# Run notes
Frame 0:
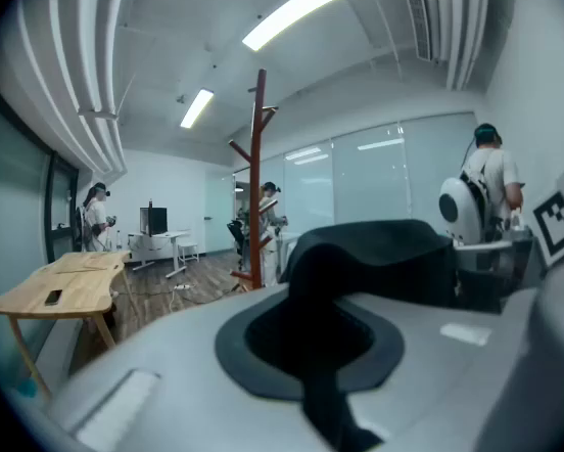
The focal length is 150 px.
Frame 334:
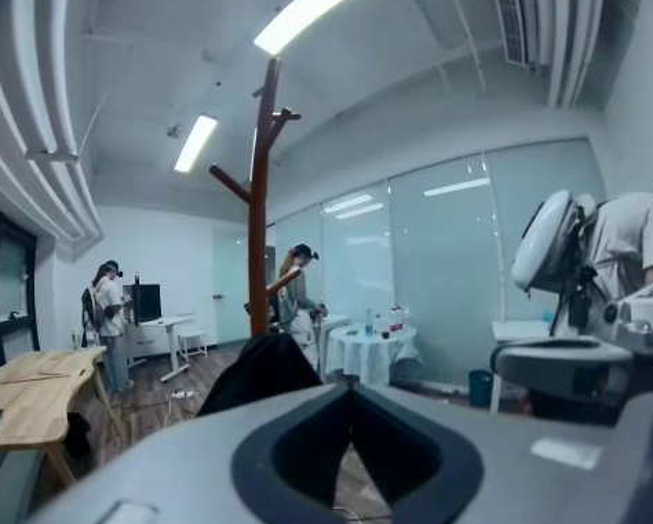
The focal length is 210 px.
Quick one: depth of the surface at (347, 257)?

The camera is 2.78 metres from the surface at (347, 257).

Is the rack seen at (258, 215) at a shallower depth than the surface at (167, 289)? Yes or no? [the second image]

Yes

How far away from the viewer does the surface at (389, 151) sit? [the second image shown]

About 2.50 metres.

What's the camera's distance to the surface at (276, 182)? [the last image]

Roughly 4.05 metres from the viewpoint.

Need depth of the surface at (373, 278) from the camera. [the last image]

Approximately 2.50 metres.

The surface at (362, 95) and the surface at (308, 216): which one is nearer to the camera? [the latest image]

Pretty sure it's the surface at (362, 95).

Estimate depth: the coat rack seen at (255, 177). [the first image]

Maybe 0.50 metres.

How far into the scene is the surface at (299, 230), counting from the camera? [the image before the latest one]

The surface at (299, 230) sits about 2.92 metres away.

